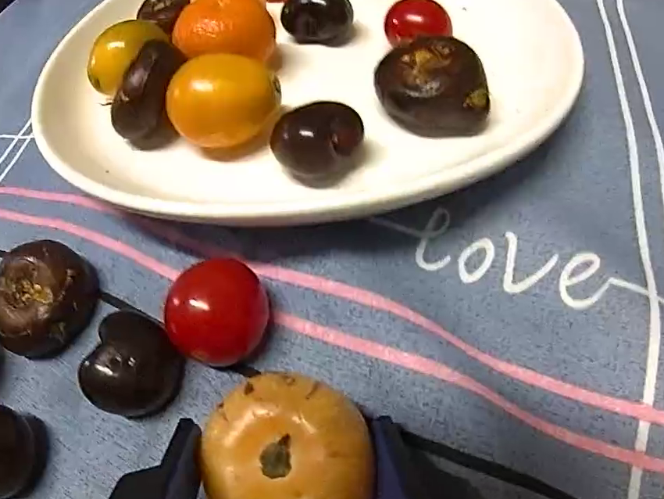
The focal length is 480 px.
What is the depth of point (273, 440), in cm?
10.5
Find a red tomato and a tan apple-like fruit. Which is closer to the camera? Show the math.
Red tomato: pixel (216, 311), depth ≈ 13.1 cm
Tan apple-like fruit: pixel (286, 464), depth ≈ 10.3 cm
Compare the depths: 10.3 < 13.1
Answer: tan apple-like fruit
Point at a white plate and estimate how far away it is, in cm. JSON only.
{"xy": [519, 32], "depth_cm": 18.3}
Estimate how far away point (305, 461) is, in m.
0.10
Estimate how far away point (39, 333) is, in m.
0.15
